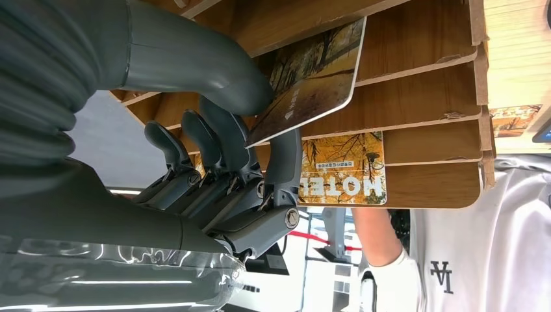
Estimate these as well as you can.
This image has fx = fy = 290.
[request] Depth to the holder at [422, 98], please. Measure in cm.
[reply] 12.7
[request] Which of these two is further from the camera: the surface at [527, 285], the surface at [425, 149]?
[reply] surface at [527, 285]
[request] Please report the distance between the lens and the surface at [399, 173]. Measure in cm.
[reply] 17.2
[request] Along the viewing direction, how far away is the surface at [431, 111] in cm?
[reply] 12.3
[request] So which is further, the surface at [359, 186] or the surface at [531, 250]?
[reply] surface at [531, 250]
